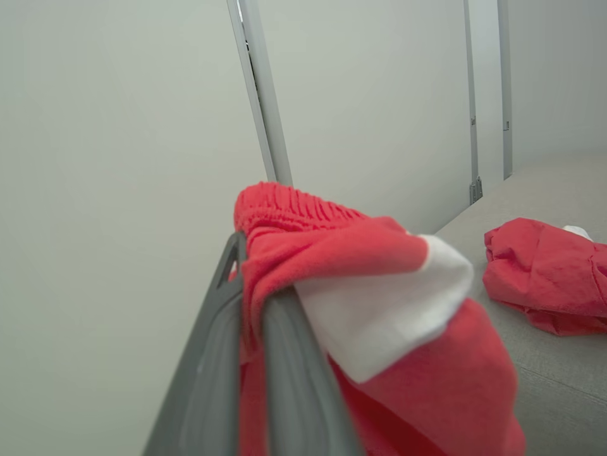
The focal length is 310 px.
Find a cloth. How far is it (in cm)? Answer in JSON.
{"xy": [569, 279], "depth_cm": 34.3}
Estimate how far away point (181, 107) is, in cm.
60.3
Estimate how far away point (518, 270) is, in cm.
41.2
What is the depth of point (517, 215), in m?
0.670
